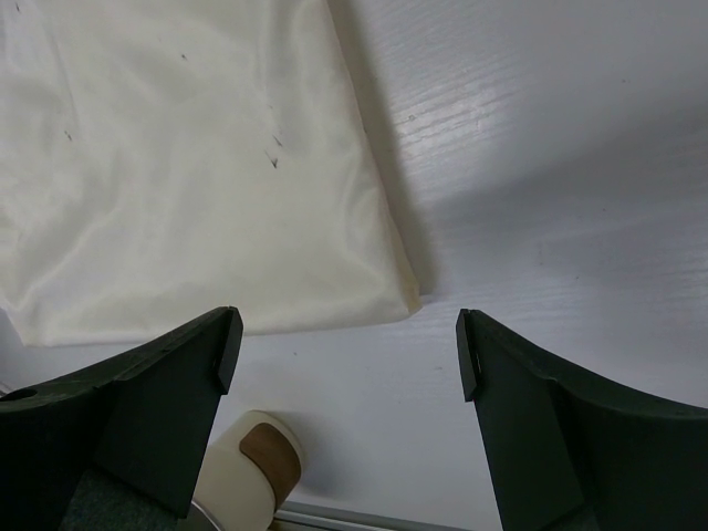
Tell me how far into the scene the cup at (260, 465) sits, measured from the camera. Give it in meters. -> 0.288 meters
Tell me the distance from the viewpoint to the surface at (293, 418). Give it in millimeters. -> 313 millimeters
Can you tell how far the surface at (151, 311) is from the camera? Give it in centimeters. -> 34.3 centimeters
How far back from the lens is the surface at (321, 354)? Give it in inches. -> 10.8 inches
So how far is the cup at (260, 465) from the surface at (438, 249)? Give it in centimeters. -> 19.3 centimeters
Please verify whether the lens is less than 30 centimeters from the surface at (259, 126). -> yes
